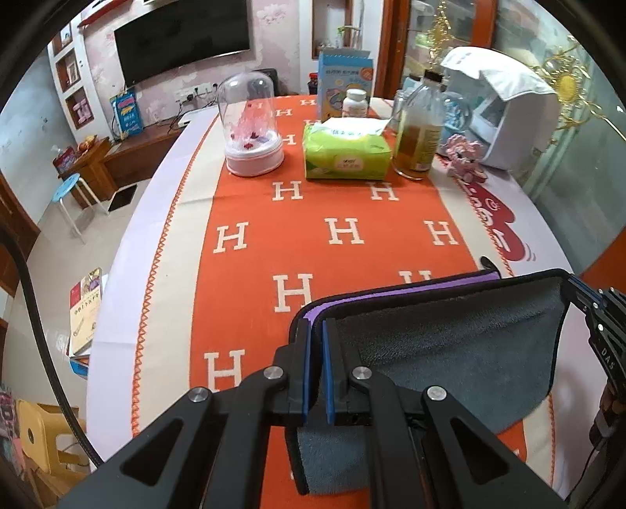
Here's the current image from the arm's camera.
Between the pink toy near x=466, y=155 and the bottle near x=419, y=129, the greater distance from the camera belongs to the pink toy.
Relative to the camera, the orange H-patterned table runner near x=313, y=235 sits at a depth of 0.316 m.
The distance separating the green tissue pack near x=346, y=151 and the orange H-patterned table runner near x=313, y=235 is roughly 0.145 m.
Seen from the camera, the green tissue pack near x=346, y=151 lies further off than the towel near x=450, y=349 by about 0.185 m.
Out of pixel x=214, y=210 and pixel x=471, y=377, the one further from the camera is pixel x=214, y=210.
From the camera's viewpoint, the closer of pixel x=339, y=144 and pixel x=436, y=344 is pixel x=436, y=344.
